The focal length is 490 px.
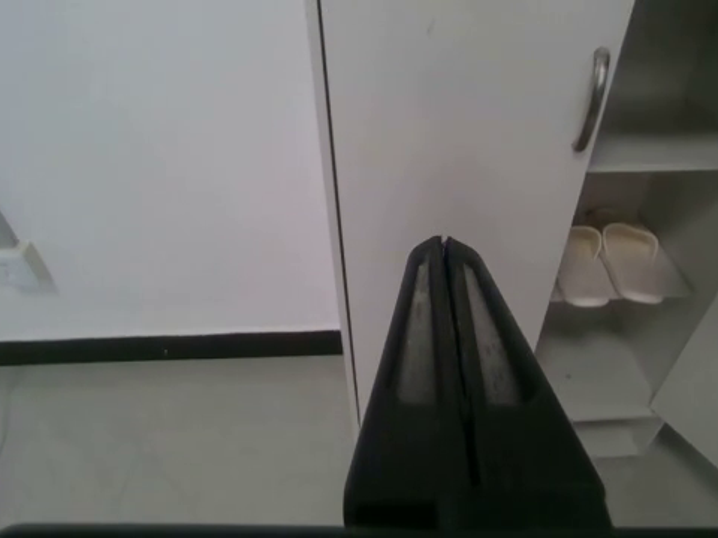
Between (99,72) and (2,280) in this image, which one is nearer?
(99,72)

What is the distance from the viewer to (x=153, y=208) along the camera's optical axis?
740 millimetres

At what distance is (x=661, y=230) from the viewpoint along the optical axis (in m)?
0.671

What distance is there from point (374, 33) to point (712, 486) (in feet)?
2.813

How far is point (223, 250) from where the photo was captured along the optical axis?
0.791m

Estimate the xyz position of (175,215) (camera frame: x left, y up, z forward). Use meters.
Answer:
(0.267, 0.078, 0.749)

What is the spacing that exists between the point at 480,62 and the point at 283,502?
69.1 cm

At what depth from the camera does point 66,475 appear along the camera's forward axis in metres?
0.824

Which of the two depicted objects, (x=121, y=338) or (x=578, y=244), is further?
(x=121, y=338)

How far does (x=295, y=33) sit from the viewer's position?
0.574 meters

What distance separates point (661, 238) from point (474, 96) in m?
0.470

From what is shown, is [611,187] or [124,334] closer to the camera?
[611,187]

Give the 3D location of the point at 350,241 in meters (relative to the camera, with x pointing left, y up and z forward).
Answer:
(0.007, 0.026, 0.458)

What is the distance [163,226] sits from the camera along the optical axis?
76.2 cm

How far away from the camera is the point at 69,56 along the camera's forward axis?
23.82 inches

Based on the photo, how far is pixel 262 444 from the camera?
0.834m

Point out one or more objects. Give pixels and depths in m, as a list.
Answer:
- closed door [450,120]: 0.380 m
- white slippers [620,262]: 0.628 m

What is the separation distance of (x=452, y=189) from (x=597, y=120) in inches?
5.05
